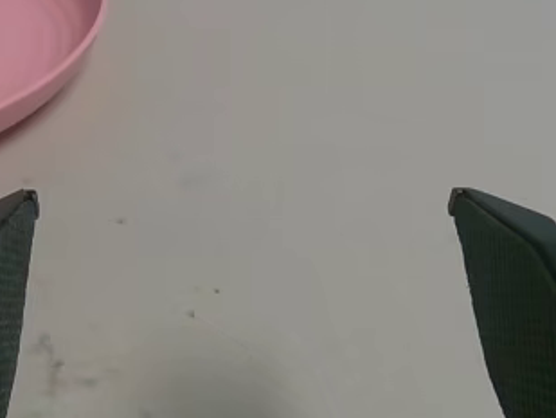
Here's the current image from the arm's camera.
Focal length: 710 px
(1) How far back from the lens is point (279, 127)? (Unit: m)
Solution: 0.283
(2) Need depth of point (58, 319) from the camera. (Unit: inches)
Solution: 7.9
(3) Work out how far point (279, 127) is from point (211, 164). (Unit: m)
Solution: 0.037
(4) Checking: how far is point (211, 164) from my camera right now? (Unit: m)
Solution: 0.261
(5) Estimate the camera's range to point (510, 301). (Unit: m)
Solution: 0.110
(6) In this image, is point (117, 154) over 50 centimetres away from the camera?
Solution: no
